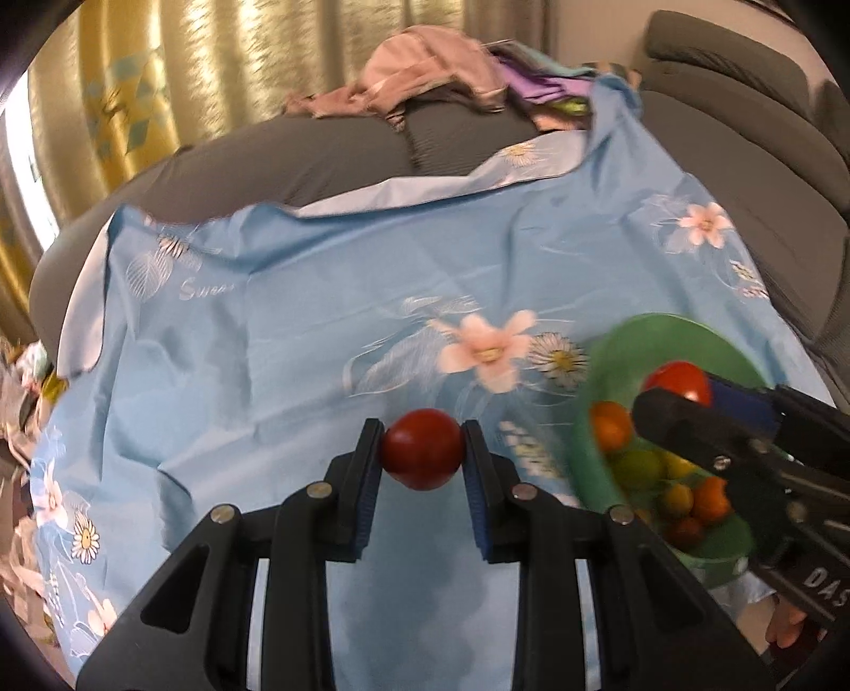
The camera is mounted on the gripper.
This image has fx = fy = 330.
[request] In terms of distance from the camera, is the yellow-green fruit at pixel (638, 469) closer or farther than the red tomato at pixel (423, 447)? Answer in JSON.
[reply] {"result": "farther"}
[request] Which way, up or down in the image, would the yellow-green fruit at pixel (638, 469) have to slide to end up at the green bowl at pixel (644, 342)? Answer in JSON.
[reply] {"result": "up"}
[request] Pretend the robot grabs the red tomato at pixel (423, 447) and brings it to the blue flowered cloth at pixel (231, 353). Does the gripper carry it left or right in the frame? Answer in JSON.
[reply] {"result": "left"}
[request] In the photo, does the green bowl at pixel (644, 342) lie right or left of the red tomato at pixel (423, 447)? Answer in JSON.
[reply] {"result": "right"}
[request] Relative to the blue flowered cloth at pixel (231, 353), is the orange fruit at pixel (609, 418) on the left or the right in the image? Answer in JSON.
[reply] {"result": "right"}
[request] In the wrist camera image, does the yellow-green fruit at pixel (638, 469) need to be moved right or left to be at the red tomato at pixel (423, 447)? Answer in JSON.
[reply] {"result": "left"}
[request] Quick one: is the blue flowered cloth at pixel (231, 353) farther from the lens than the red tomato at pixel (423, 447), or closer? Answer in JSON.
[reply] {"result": "farther"}
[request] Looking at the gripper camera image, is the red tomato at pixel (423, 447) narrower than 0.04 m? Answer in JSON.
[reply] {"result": true}
